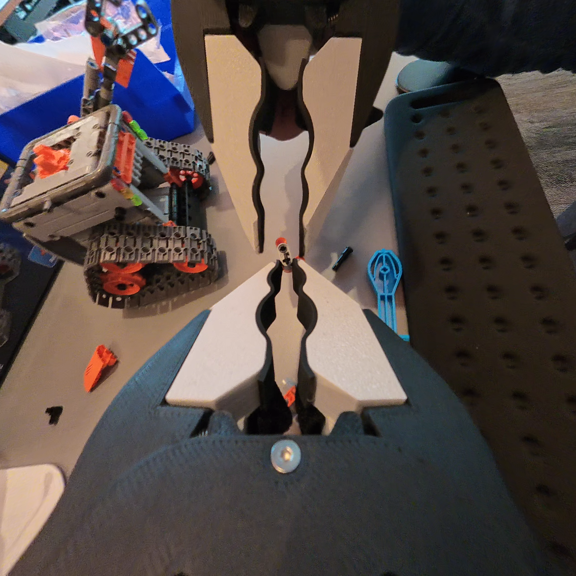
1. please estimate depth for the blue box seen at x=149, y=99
Approx. 300 mm
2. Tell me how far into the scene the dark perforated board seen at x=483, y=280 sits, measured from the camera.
Approx. 162 mm
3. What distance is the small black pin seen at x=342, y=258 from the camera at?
Approx. 211 mm
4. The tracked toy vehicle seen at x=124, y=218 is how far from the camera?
Approx. 183 mm
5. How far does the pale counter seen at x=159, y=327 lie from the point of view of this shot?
Approx. 243 mm
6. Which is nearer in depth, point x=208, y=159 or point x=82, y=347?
Point x=82, y=347
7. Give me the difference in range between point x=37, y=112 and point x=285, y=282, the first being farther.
Approx. 70 mm
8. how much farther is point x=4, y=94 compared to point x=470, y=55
Approx. 83 mm
